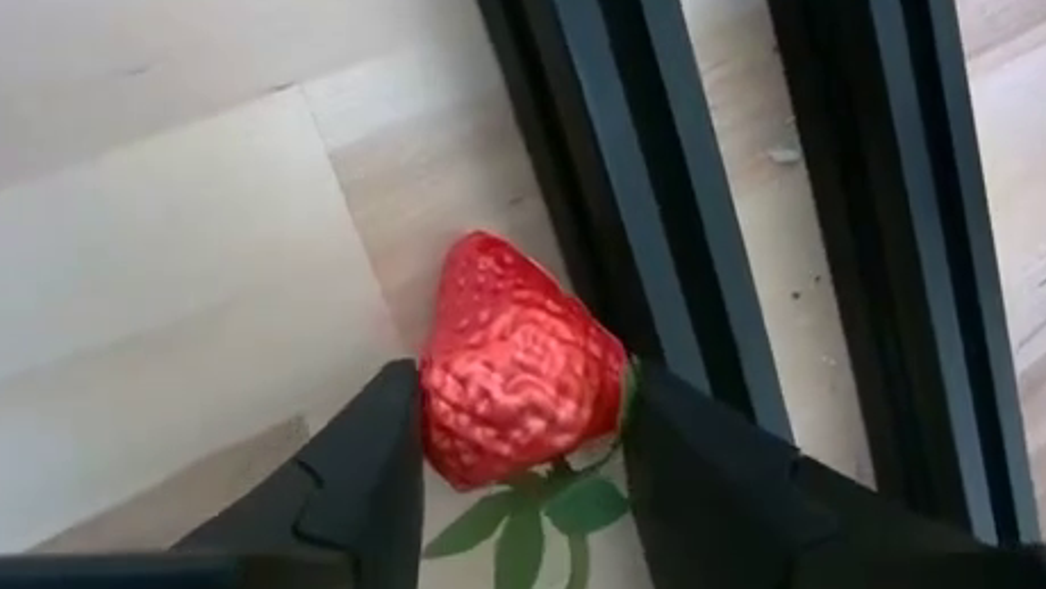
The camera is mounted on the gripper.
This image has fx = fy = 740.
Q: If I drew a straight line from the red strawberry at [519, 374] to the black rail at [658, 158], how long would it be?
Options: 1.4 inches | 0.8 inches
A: 1.4 inches
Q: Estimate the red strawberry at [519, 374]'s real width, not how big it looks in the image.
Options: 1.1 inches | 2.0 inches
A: 1.1 inches
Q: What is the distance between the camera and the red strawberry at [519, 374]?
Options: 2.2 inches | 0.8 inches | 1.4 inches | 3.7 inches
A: 3.7 inches
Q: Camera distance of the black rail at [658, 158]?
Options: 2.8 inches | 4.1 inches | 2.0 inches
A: 4.1 inches
